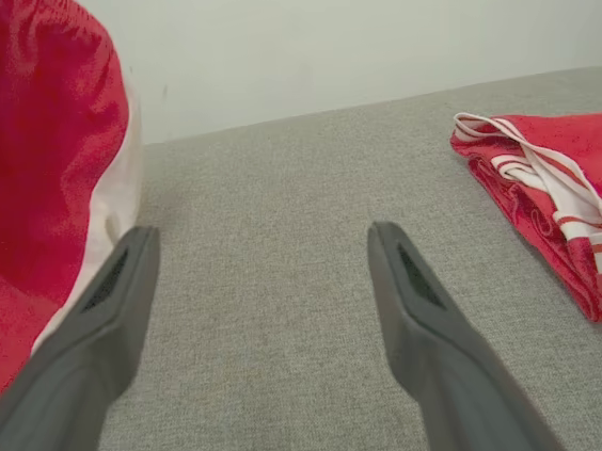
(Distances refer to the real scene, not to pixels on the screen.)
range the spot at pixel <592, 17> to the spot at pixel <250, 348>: 62.0 cm
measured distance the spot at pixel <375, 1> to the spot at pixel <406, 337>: 59.8 cm
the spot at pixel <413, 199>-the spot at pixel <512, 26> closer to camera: the spot at pixel <413, 199>
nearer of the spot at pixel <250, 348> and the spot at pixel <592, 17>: the spot at pixel <250, 348>
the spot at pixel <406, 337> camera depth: 8.7 cm
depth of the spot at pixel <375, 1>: 61.0 cm
